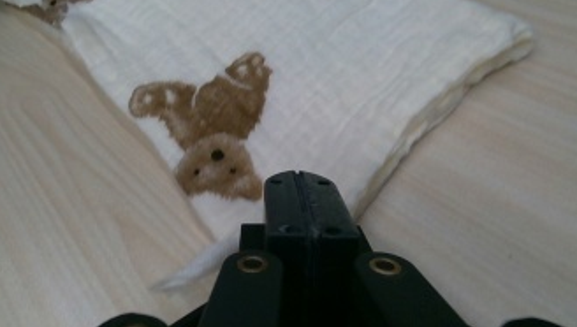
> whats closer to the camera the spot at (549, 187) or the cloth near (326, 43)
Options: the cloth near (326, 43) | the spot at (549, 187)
the spot at (549, 187)
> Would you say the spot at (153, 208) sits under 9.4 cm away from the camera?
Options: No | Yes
No
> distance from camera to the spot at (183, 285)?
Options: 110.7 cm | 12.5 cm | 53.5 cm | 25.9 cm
12.5 cm
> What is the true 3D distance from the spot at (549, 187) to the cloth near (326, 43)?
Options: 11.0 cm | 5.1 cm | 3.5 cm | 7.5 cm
11.0 cm
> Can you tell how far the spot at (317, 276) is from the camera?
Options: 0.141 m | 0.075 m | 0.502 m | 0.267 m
0.075 m
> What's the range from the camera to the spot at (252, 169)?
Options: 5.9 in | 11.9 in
5.9 in
